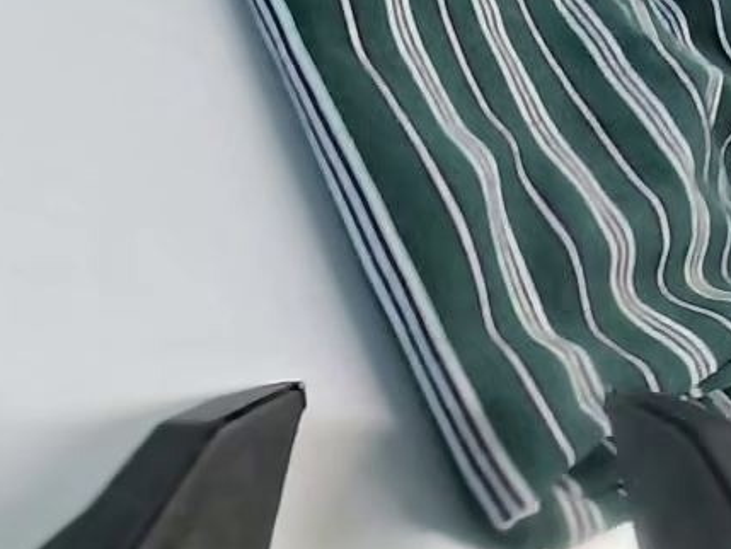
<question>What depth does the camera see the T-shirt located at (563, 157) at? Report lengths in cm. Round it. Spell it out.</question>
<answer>sixteen centimetres</answer>
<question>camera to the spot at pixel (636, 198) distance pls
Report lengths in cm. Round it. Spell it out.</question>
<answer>seventeen centimetres</answer>
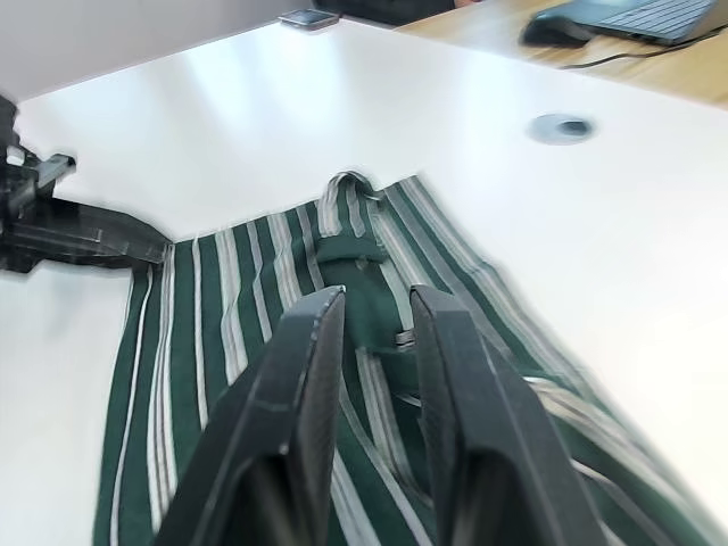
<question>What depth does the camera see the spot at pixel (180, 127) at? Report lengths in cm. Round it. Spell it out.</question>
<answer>forty-six centimetres</answer>
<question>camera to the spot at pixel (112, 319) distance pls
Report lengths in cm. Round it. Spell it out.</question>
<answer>twenty-four centimetres</answer>
